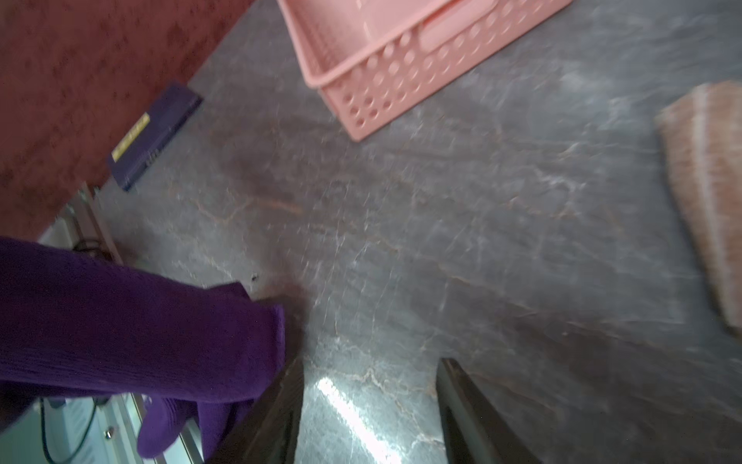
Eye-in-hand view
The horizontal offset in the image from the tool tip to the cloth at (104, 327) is five inches left.
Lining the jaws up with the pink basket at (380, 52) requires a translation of zero inches right and four inches up.
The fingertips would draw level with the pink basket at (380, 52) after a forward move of seven inches.
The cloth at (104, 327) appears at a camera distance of five inches.
